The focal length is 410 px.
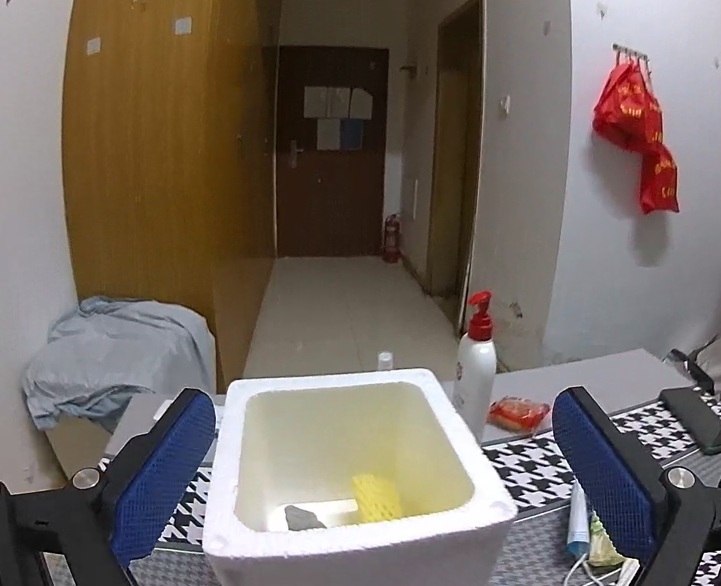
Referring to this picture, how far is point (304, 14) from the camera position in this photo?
125.09 inches

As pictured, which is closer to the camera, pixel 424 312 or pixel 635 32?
pixel 635 32

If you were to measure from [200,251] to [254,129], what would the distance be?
4.297 ft

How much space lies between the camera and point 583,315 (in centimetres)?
150.8

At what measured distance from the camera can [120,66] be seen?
1078 mm

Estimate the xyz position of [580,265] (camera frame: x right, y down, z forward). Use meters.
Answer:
(0.851, -0.100, 1.424)

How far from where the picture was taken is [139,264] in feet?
4.397

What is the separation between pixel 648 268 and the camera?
147.4 centimetres

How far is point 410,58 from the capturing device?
329.3 centimetres

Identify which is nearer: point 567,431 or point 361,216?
point 567,431

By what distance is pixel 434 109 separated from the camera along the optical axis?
2.704m

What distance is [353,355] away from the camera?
2.234 metres

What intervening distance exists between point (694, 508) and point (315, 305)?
9.353 ft

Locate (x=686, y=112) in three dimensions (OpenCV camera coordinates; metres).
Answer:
(1.434, -0.782, 1.243)

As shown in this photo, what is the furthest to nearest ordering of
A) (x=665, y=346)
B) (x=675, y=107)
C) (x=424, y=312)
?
(x=424, y=312), (x=665, y=346), (x=675, y=107)

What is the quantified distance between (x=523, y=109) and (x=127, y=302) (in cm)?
179.2

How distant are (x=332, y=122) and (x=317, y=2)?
4.054 feet

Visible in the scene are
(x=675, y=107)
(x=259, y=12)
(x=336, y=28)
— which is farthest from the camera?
(x=336, y=28)

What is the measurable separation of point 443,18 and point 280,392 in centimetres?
290.7

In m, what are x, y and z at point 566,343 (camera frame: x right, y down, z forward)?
(0.853, 0.221, 1.545)

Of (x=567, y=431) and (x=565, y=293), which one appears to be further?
(x=565, y=293)

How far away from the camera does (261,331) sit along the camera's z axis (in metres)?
2.462

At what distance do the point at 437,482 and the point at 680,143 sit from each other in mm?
1844
